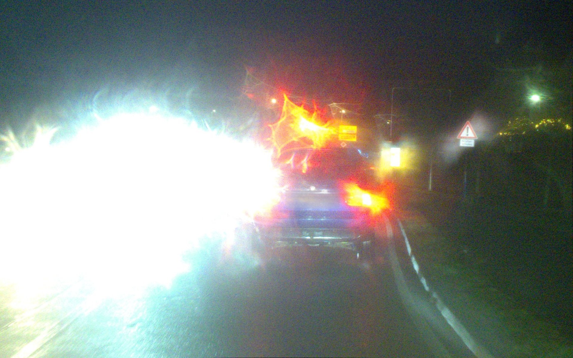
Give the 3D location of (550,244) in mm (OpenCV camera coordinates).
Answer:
(4737, 1226, 18202)

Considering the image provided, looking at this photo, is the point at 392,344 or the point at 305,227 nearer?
the point at 392,344

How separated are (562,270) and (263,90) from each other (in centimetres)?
462

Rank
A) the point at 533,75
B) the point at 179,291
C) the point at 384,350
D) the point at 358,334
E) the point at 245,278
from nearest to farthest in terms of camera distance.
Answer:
1. the point at 384,350
2. the point at 358,334
3. the point at 179,291
4. the point at 245,278
5. the point at 533,75

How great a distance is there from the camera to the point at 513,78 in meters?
41.7

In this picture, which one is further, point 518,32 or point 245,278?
point 518,32

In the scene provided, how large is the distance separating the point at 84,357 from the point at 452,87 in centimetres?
4616

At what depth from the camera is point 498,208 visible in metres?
42.0

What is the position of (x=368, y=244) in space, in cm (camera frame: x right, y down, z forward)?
(113, 93, 1380)

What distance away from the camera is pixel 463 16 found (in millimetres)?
41881

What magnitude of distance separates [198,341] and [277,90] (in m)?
5.73

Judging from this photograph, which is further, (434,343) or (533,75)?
(533,75)

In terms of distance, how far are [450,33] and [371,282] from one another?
29857 millimetres

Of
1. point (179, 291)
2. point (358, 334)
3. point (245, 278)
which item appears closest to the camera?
point (358, 334)

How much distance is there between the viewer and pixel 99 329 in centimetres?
920

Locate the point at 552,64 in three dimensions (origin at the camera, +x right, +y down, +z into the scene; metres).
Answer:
(10.82, -4.45, 41.36)

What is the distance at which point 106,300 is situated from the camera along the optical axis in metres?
11.0

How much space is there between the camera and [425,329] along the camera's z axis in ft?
30.6

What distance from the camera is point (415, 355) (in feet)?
26.6

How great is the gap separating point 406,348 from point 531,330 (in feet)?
3.33

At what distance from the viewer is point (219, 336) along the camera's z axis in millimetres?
8658

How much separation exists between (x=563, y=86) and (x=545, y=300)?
2432cm

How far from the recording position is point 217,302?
10.7 meters
